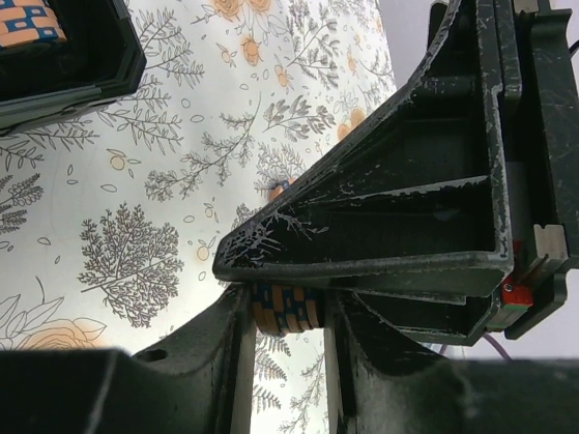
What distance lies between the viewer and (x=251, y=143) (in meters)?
0.292

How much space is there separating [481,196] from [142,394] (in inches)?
3.62

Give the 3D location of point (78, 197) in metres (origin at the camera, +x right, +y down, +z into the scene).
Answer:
(-0.098, -0.009, 0.189)

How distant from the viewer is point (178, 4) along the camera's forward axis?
250 millimetres

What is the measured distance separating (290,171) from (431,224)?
0.735ft

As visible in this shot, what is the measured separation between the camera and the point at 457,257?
92mm

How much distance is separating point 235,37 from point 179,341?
0.256 meters

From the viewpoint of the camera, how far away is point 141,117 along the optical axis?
8.70 inches

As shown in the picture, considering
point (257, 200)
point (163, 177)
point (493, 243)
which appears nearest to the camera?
point (493, 243)

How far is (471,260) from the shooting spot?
9.0cm

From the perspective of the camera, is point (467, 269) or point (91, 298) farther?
point (91, 298)

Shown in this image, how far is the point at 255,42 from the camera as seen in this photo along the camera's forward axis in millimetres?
307

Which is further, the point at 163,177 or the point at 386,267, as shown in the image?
the point at 163,177

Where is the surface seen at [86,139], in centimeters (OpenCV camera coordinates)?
(-9.7, -3.7, 19.5)

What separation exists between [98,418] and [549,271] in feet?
0.349

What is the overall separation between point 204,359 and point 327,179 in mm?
73

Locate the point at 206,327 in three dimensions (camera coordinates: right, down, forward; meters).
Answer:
(-0.019, 0.025, 0.090)

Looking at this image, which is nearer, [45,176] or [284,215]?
[284,215]

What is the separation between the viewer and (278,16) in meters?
0.334

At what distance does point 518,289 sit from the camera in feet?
0.366

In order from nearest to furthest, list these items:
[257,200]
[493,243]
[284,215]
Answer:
[493,243] < [284,215] < [257,200]

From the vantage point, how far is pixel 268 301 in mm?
126

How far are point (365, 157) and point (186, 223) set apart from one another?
0.463 ft
